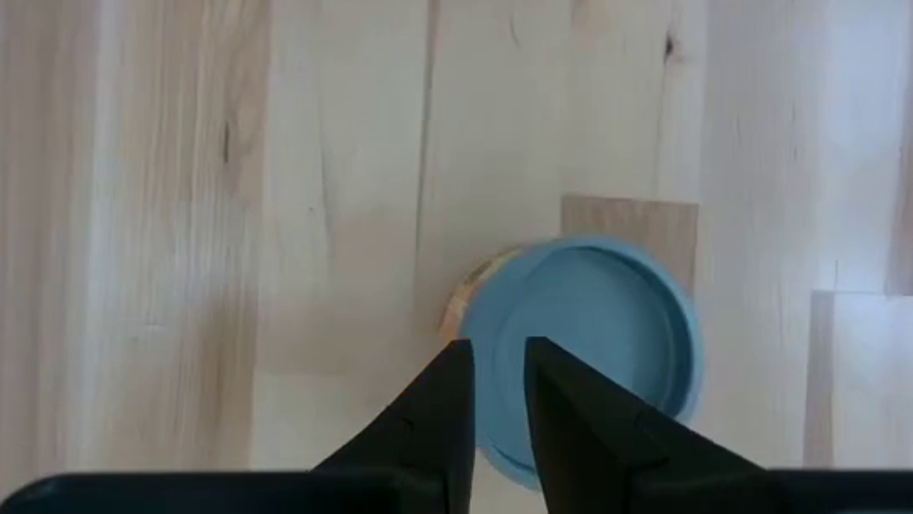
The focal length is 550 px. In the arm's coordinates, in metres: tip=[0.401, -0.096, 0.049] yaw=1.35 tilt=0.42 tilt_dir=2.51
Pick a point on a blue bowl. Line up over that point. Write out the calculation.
Blue bowl: at (584, 293)
Where the gripper would land: (451, 340)
Offset right in the picture ≈ 0.028 m
Offset up in the picture ≈ 0.015 m
Picture right, in the arm's axes = (cos(yaw), sin(yaw)) = (cos(1.35), sin(1.35)) = (0.219, 0.976)
Picture up, in the arm's axes = (-sin(yaw), cos(yaw)) = (-0.976, 0.219)
Move = offset right * picture right + offset up * picture up = 0.028 * (0.219, 0.976) + 0.015 * (-0.976, 0.219) = (-0.009, 0.031) m
Target = tip + move = (0.401, -0.096) + (-0.009, 0.031) = (0.392, -0.065) m
Length of the move = sqrt((-0.009)^2 + 0.031^2) = 0.032 m
Lined up before moving (within 0.02 m)? 0.032 >= 0.02, so no
